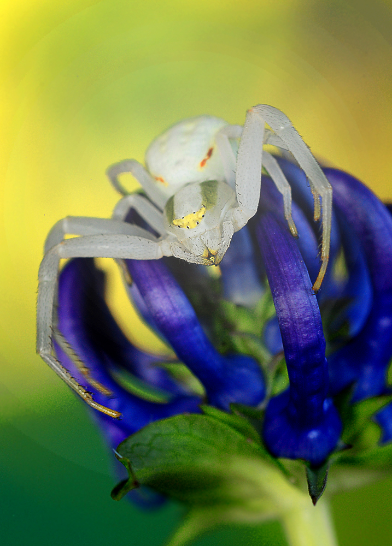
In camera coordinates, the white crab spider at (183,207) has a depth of 3.5cm.
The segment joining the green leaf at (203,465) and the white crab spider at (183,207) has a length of 1.3cm.
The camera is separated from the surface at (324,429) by 3.0cm.
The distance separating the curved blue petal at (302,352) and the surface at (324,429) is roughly 0.4cm.
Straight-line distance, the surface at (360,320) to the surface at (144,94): 1.6cm.
